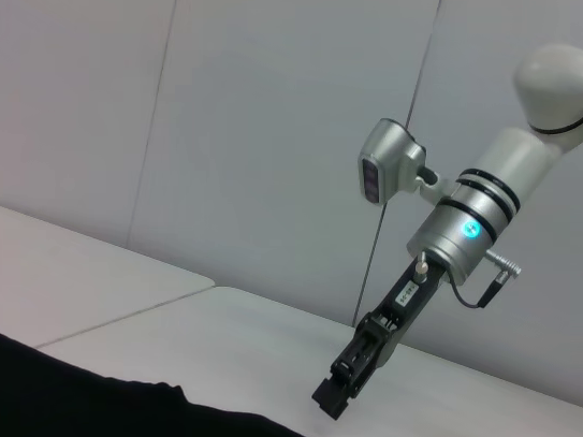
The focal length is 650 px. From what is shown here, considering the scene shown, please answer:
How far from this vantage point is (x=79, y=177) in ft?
3.099

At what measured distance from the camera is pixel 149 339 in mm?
644

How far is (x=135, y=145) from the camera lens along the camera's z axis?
917mm

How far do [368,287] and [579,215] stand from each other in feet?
0.867

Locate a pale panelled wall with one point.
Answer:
(275, 127)

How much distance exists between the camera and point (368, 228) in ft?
2.764

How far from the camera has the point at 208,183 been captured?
35.22 inches

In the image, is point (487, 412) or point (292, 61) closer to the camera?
point (487, 412)

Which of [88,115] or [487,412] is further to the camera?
[88,115]

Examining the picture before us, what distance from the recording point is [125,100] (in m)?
0.914

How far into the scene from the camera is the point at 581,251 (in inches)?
30.45

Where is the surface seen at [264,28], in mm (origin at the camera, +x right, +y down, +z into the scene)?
(-35, -246, 852)

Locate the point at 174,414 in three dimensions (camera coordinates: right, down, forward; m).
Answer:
(-0.089, 0.150, 0.500)

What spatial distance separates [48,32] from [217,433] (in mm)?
678

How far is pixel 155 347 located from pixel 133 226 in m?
0.335

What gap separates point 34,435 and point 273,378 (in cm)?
24.5

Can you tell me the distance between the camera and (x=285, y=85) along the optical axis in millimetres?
853
